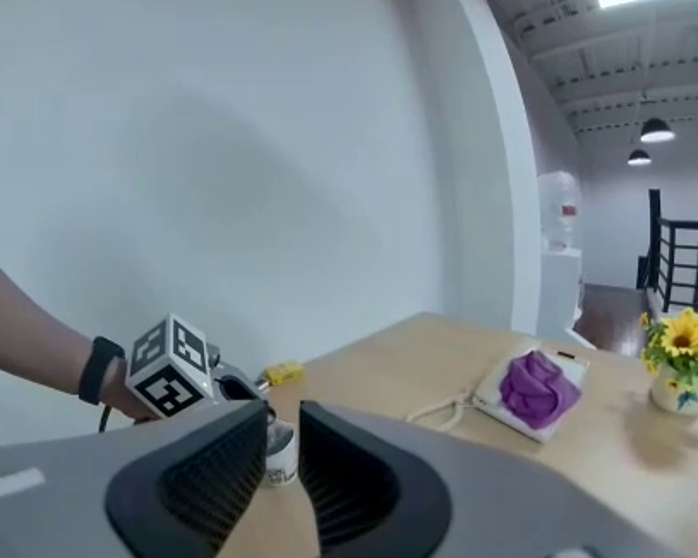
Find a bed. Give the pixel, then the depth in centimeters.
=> This photo doesn't show any bed.
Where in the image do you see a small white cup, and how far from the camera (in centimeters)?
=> 278,452, 30.3 cm
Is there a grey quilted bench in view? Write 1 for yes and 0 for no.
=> 0
